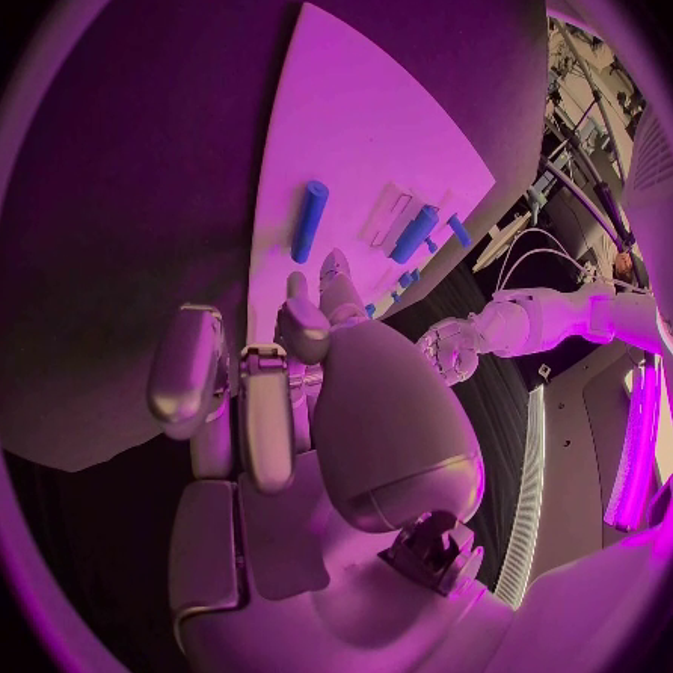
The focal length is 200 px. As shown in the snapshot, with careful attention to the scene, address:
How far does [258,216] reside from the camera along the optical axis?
108mm

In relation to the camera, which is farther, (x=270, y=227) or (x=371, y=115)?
(x=270, y=227)

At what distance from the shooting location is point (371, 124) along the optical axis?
0.312 ft

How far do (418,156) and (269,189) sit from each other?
4.91 inches

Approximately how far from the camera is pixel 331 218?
14.6 cm

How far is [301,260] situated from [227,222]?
0.187 feet

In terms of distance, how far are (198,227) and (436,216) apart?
0.672ft

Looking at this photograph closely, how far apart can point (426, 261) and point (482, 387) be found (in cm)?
161.5

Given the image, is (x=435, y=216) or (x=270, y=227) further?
(x=435, y=216)

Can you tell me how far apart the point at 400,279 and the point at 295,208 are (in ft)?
0.898

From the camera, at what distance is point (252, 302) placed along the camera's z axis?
0.564 ft

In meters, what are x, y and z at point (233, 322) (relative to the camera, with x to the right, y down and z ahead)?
(-0.099, -0.010, 0.179)

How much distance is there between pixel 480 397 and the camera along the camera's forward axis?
1421mm

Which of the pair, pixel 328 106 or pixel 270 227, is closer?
pixel 328 106

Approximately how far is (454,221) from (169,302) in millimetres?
346

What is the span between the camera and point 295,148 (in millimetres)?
87

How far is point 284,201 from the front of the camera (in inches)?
4.37

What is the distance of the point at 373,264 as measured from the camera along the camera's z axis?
10.21 inches

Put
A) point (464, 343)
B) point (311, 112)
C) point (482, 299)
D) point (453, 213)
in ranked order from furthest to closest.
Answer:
point (482, 299) → point (464, 343) → point (453, 213) → point (311, 112)

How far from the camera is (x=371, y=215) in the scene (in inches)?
6.68

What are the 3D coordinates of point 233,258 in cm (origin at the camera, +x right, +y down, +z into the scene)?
(-7.2, -4.3, 12.6)

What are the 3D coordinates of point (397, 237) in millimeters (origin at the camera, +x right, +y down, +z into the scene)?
(65, -84, 198)

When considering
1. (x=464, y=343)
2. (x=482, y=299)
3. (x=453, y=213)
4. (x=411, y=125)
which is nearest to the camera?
(x=411, y=125)
